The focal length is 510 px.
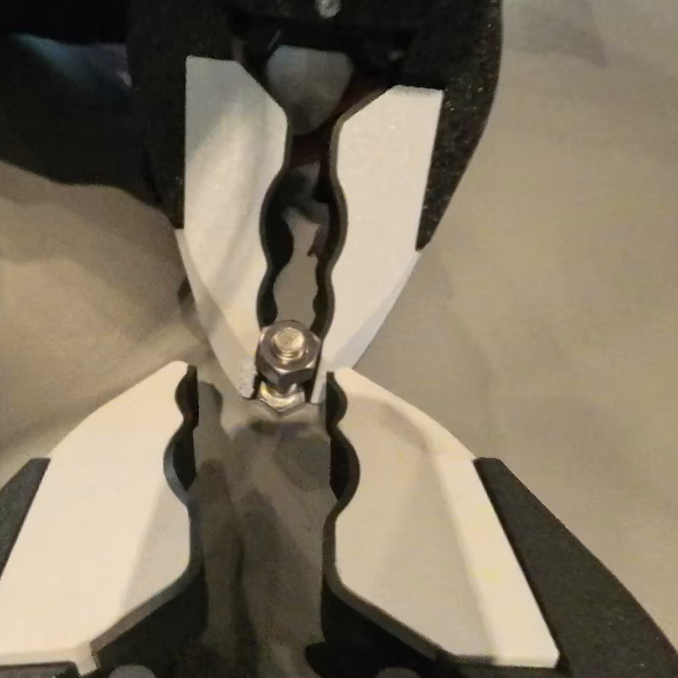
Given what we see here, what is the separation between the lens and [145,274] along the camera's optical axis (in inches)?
7.32

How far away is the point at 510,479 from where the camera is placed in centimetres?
9.0

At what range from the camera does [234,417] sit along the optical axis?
0.162m

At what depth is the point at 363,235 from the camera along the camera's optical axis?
0.495 feet

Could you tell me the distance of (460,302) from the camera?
214 mm

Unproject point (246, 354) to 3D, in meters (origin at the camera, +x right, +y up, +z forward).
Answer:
(-0.028, -0.005, 0.149)

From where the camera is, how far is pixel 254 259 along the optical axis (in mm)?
145

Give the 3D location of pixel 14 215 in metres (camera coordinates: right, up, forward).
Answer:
(-0.125, 0.047, 0.187)

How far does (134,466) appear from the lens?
0.084 metres

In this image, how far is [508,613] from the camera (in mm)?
66

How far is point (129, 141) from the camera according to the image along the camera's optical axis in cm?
22.3
